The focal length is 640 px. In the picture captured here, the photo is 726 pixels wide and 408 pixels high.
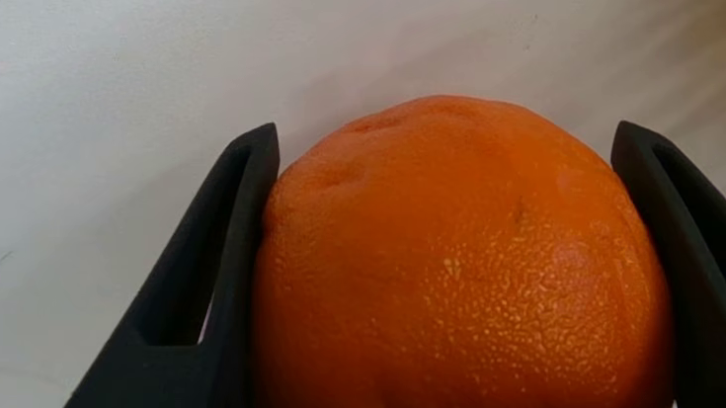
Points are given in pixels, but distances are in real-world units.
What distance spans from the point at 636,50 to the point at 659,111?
0.018 meters

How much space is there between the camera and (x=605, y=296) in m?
0.082

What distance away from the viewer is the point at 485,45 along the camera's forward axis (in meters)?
0.153

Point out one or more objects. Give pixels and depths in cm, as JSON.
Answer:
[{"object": "orange", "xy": [460, 301], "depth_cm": 7.9}]

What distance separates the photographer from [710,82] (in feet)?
0.519

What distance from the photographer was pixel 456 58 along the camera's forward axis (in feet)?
0.506

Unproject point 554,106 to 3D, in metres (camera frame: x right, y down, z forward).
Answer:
(0.050, -0.025, 0.160)

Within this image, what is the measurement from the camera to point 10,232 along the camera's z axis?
0.171 meters

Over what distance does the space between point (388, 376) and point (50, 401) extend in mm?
152

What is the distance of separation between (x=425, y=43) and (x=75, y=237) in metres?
0.104

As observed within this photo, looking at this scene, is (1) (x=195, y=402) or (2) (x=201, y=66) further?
(2) (x=201, y=66)

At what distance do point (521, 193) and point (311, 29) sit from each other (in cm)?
8.4

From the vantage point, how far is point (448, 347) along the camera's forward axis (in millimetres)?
78

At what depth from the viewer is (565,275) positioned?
81 millimetres

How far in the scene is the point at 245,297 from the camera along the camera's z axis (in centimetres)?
9.4

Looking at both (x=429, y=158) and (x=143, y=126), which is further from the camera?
(x=143, y=126)

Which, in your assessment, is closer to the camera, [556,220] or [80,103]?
[556,220]

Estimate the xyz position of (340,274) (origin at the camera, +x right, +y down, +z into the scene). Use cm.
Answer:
(-0.3, 0.9, 8.5)
